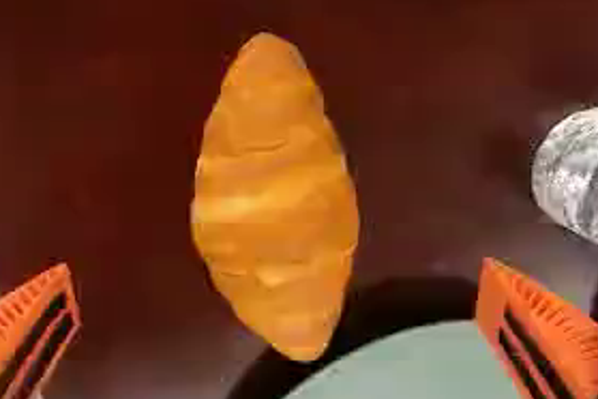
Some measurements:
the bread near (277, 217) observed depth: 19.4 centimeters
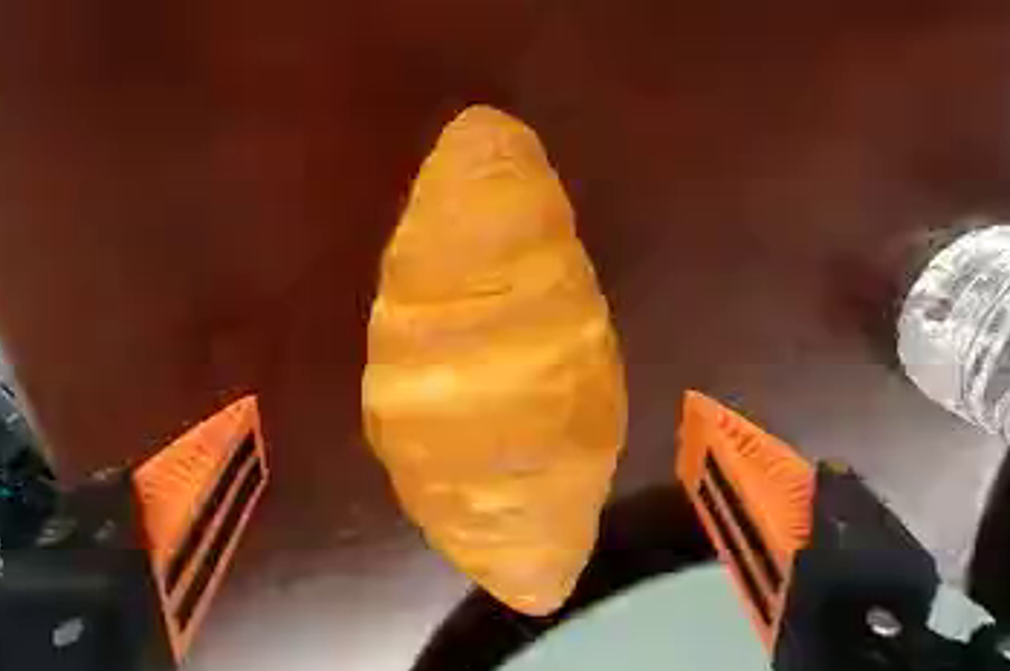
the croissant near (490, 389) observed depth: 16.2 centimeters
